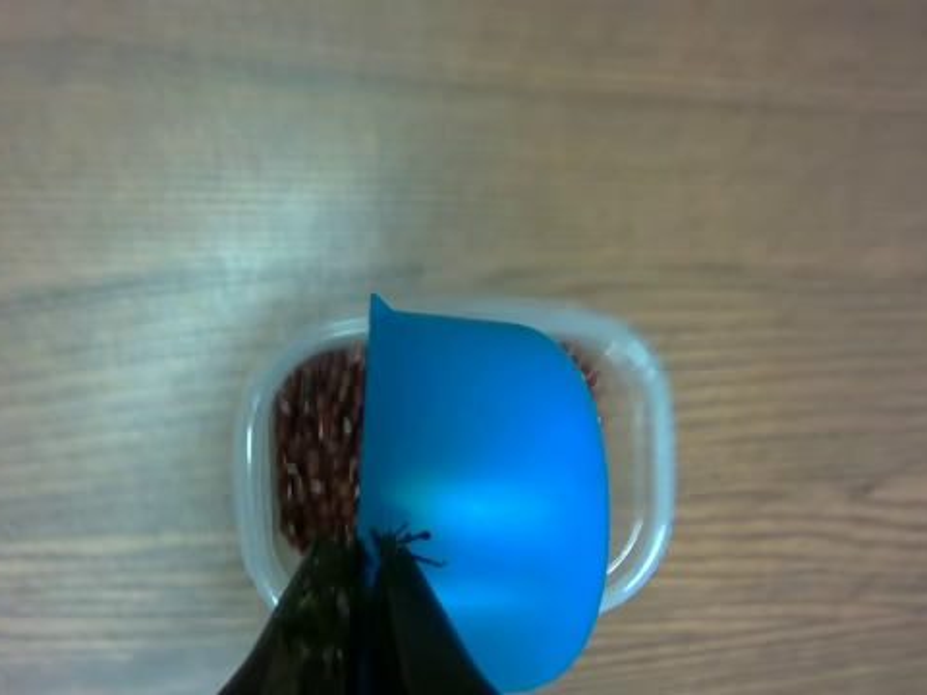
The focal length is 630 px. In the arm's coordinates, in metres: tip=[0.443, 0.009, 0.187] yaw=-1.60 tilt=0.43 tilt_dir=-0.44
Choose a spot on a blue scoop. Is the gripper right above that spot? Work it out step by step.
Blue scoop: at (485, 472)
Going straight down, the gripper lands at: (307, 424)
Offset right in the picture: about 0.022 m
Offset up in the picture: about 0.013 m, ignoring height (the point only appears below the landing spot because of the viewpoint)
Picture right, in the arm's axes = (cos(yaw), sin(yaw)) = (cos(-1.60), sin(-1.60)) = (-0.029, -1.000)
Picture up, in the arm's axes = (-sin(yaw), cos(yaw)) = (1.000, -0.029)
Move = offset right * picture right + offset up * picture up = 0.022 * (-0.029, -1.000) + 0.013 * (1.000, -0.029) = (0.012, -0.022) m
Target = tip + move = (0.443, 0.009) + (0.012, -0.022) = (0.455, -0.013) m
Length of the move = sqrt(0.012^2 + (-0.022)^2) = 0.025 m
Lined up (within 0.02 m)? 0.025 >= 0.02, so no
